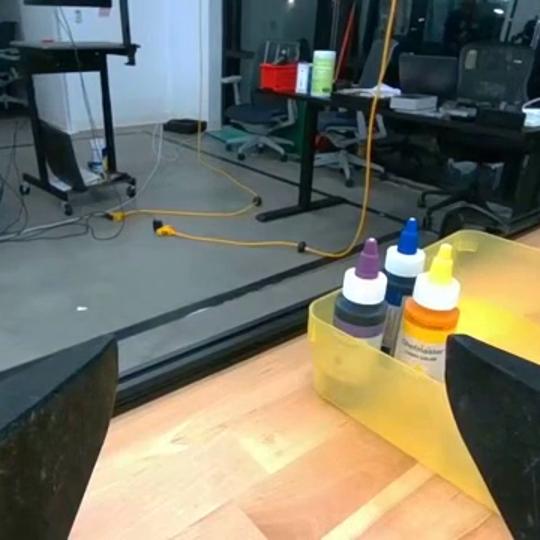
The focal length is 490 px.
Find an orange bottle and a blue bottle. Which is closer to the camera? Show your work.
Orange bottle: at (431, 317), depth ≈ 30.2 cm
Blue bottle: at (404, 255), depth ≈ 34.5 cm
Compare the depths: 30.2 < 34.5
Closer: orange bottle
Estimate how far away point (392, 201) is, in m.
3.33
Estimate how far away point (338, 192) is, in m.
3.38
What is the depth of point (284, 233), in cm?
280.7
